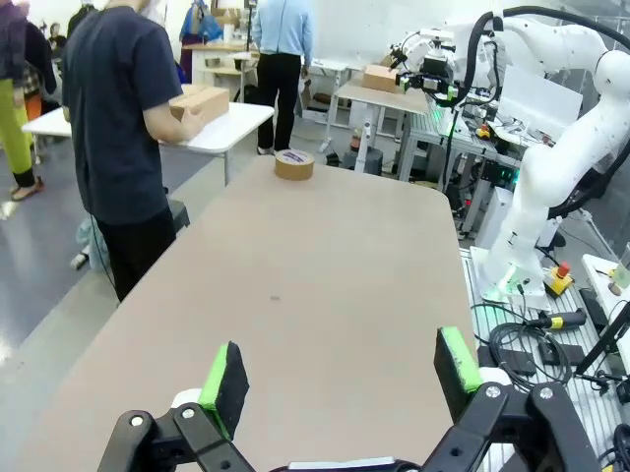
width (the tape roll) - 10.8 cm
